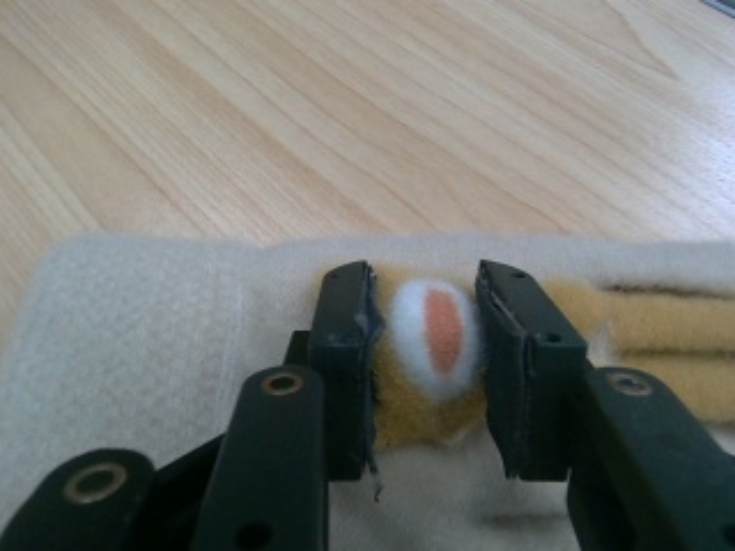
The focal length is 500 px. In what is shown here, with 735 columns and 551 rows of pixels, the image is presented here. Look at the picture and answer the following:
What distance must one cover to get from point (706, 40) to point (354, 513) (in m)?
0.21

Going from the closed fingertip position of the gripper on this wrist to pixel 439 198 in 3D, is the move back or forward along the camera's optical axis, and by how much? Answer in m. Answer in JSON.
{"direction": "forward", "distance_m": 0.037}

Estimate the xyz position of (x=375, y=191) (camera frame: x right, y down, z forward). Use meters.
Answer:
(0.003, -0.025, 0.150)

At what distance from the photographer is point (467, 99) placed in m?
0.17

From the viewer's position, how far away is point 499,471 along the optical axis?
0.09m

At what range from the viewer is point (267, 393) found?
0.224ft

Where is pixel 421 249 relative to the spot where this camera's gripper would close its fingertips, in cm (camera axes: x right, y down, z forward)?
(0.3, -1.4, 2.7)

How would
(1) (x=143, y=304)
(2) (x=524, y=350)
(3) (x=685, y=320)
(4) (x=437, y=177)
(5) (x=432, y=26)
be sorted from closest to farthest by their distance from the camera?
(2) (x=524, y=350)
(3) (x=685, y=320)
(1) (x=143, y=304)
(4) (x=437, y=177)
(5) (x=432, y=26)

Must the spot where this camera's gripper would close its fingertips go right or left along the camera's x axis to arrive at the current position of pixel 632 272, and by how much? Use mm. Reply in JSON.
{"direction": "right", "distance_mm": 52}

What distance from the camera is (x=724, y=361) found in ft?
0.35

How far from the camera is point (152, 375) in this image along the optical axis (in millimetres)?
123

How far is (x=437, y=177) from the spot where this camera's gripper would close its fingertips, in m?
0.06

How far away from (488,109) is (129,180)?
115 millimetres

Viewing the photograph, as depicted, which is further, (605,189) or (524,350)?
(605,189)

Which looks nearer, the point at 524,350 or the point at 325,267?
the point at 524,350

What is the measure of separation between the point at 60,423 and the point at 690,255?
16.0cm

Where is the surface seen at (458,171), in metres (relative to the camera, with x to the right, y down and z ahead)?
(0.028, -0.032, 0.154)

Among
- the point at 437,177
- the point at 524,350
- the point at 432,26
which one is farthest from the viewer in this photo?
the point at 432,26

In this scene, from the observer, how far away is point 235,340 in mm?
106

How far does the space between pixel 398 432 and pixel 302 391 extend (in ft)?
0.10

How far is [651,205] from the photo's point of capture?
15.1 centimetres

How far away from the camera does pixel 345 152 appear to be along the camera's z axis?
155 millimetres

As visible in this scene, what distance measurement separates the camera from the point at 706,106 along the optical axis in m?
0.17

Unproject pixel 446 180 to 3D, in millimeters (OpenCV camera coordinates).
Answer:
(24, -29, 152)

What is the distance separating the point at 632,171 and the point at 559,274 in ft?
0.21

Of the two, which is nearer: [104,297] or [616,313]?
[616,313]
